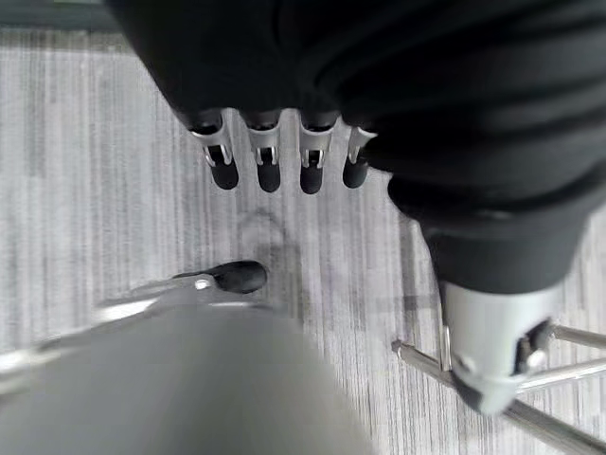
By how much does the camera's distance to the point at x=420, y=333 exceed its distance to the point at x=493, y=303 (cm)? Leave out the unit.
59.2
hey which is further back, the point at x=344, y=289 or the point at x=348, y=172
point at x=344, y=289
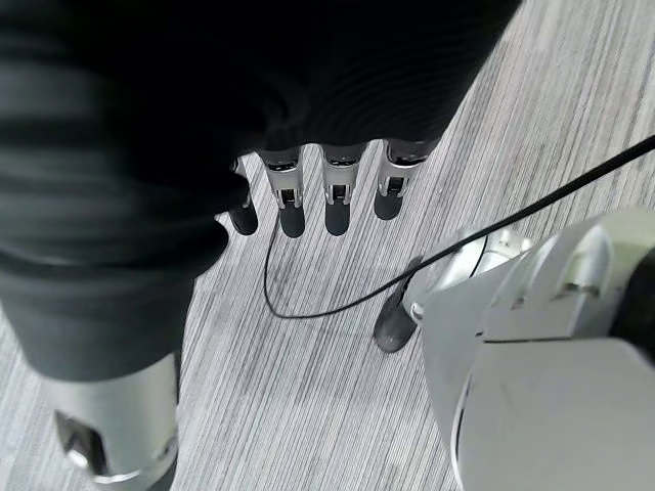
hey which is further back, the point at x=165, y=327 or the point at x=206, y=324
point at x=206, y=324
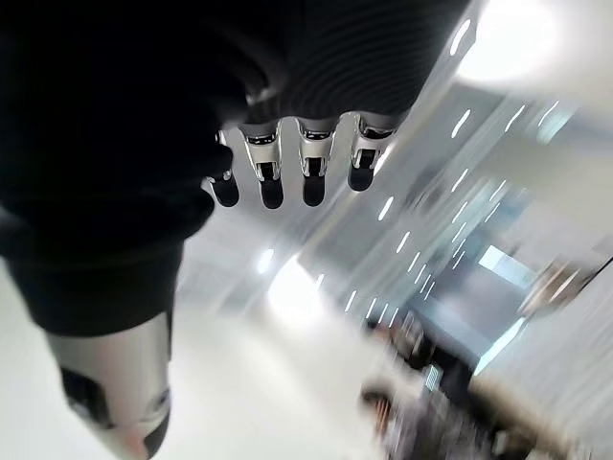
hey which is further back, the point at x=260, y=129 or the point at x=131, y=424
point at x=260, y=129
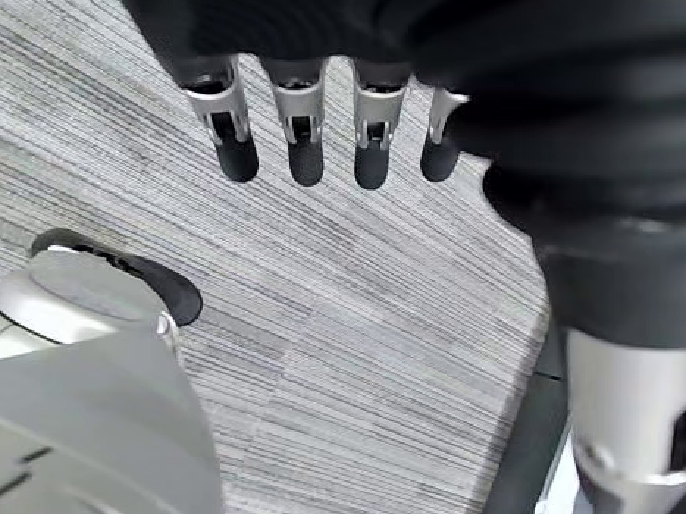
hey which is further back, the point at x=248, y=502 or the point at x=30, y=165
point at x=248, y=502
